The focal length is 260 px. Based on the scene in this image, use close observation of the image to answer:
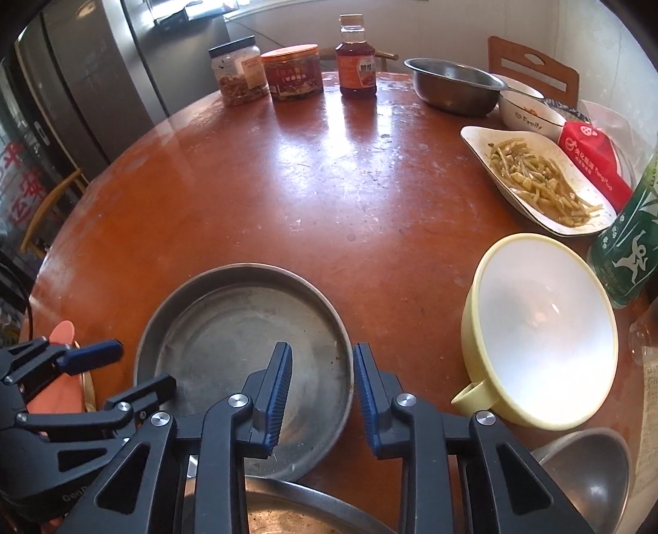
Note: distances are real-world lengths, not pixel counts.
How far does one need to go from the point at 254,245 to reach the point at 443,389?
0.562ft

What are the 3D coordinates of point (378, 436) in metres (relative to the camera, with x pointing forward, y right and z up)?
(0.067, 0.015, -0.051)

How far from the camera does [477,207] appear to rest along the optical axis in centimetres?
20.4

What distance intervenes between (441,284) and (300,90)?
1.296ft

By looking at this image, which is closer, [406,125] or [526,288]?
[526,288]

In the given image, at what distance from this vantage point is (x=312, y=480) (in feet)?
0.357

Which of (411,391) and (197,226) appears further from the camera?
(197,226)

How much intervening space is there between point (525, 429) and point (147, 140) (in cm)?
73.1

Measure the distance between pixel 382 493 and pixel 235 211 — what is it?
248 millimetres

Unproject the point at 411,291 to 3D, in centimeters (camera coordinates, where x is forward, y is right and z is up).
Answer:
(16.7, 5.5, -1.6)

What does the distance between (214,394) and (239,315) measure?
0.184 feet

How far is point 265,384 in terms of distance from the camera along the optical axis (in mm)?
88

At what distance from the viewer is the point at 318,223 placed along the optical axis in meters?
0.210

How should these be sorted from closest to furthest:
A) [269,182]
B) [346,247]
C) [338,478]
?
[338,478], [346,247], [269,182]

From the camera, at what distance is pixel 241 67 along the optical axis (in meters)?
0.361

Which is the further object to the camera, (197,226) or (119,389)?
(197,226)

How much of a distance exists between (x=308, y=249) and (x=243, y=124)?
29.0cm

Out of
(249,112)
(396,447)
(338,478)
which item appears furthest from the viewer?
(249,112)

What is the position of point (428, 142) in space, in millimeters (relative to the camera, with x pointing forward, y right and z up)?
(268, 117, 147)

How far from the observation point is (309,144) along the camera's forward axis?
28.5 centimetres

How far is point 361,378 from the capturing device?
0.096 meters

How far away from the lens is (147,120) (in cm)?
66.2

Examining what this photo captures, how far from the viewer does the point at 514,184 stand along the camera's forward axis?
0.198 m
